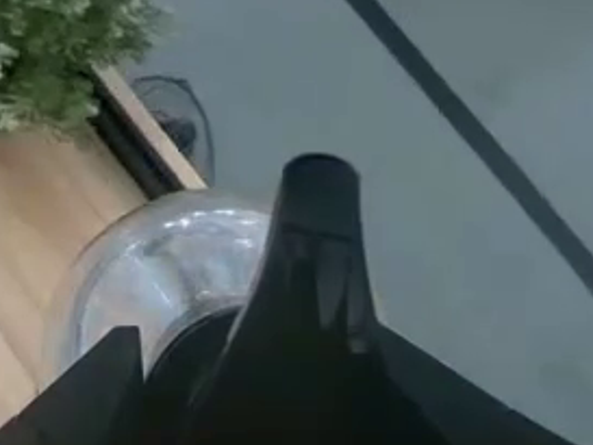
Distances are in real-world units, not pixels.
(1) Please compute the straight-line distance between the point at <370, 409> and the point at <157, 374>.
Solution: 3.1 cm.
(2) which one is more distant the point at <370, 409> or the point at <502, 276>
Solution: The point at <502, 276>.
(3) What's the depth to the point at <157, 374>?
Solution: 9.8 cm.
